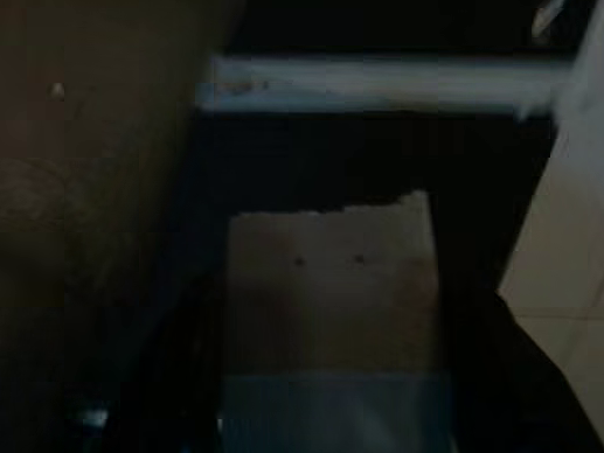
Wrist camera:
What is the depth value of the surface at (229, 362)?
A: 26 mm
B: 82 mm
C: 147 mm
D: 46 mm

B

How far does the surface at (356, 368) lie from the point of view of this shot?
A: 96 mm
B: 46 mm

A

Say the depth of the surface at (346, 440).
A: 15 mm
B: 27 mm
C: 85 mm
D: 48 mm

C

